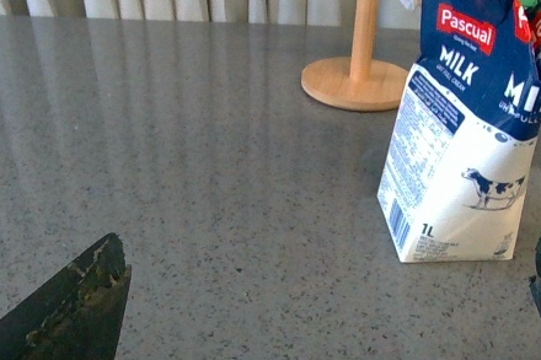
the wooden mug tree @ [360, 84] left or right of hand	right
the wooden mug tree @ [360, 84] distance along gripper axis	40.5 cm
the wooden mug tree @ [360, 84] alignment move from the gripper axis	right by 8.0 cm and down by 14.3 cm
